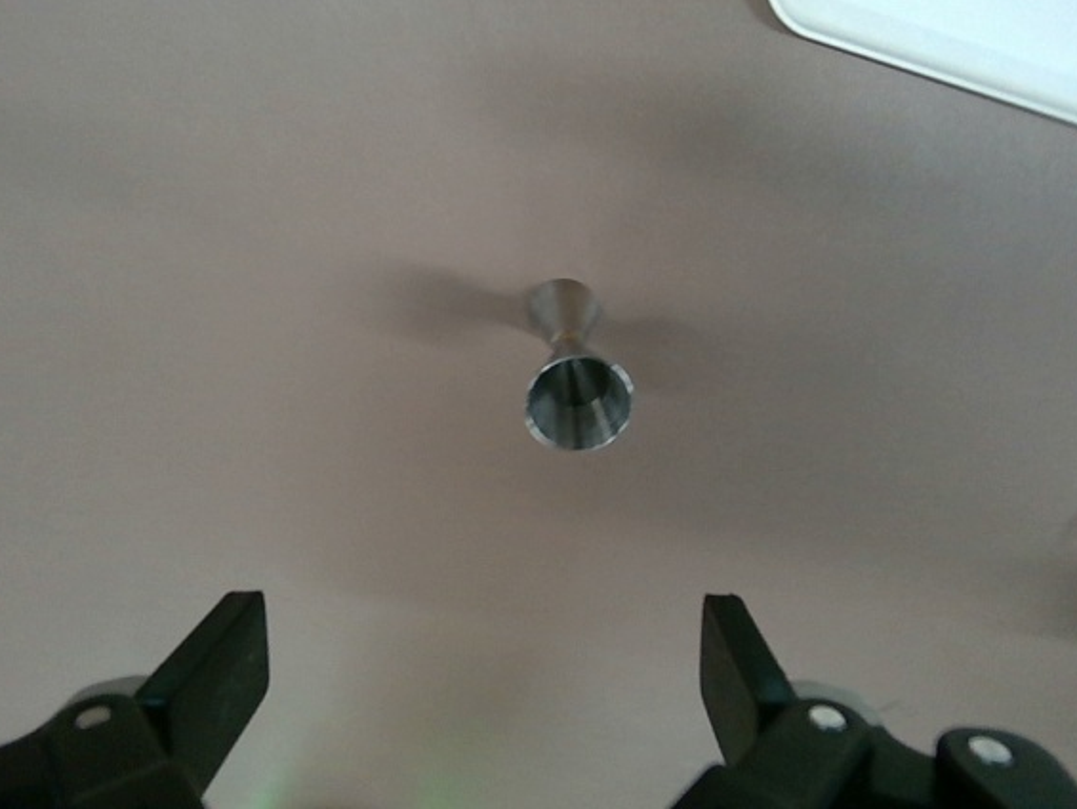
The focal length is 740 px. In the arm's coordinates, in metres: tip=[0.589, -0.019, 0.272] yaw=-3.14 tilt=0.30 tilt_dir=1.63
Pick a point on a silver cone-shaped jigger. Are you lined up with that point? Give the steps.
Silver cone-shaped jigger: at (576, 409)
Spot straight below the gripper: (502, 285)
Error right in the image ≈ 0.035 m
Error up in the image ≈ -0.034 m
Image right, in the arm's axes = (cos(yaw), sin(yaw)) = (cos(-3.14), sin(-3.14)) = (-1.000, -0.002)
Image up, in the arm's axes = (-sin(yaw), cos(yaw)) = (0.002, -1.000)
Move = error right × image right + error up × image up = 0.035 × (-1.000, -0.002) + (-0.034) × (0.002, -1.000) = (-0.035, 0.034) m
New position = tip + move = (0.589, -0.019) + (-0.035, 0.034) = (0.554, 0.015) m
Distance to move = √((-0.035)² + 0.034²) = 0.049 m
Lined up (within 0.02 m)? 0.049 ≥ 0.02, so no
